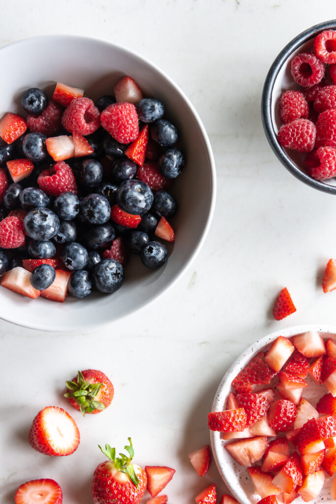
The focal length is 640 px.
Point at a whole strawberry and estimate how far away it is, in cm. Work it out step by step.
Position in the image: (90, 392)
Opposite edges: (64, 394), (113, 389)
Size in the image = √((113 − 64)² + (394 − 389)²) = 49 px
Actual size ≈ 2.9 cm
Depth = focal length × actual size / size in the image = 640 × 2.9 / 49 = 37.9 cm
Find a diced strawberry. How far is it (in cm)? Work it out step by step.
Position in the image: (248, 450)
Opposite edges: (229, 454), (268, 445)
Size in the image = √((268 − 229)² + (454 − 445)²) = 40 px
Actual size ≈ 2.4 cm
Depth = focal length × actual size / size in the image = 640 × 2.4 / 40 = 38.4 cm
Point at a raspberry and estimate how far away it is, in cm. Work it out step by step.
Position in the image: (121, 122)
Opposite edges: (110, 105), (133, 141)
Size in the image = √((133 − 110)² + (141 − 105)²) = 43 px
Actual size ≈ 2.2 cm
Depth = focal length × actual size / size in the image = 640 × 2.2 / 43 = 32.7 cm
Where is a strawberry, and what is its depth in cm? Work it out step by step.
Position in the image: (54, 432)
Opposite edges: (36, 415), (74, 451)
Size in the image = √((74 − 36)² + (451 − 415)²) = 52 px
Actual size ≈ 3.1 cm
Depth = focal length × actual size / size in the image = 640 × 3.1 / 52 = 38.2 cm
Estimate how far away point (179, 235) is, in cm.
35.4
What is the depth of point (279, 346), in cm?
38.4
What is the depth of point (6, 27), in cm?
37.3
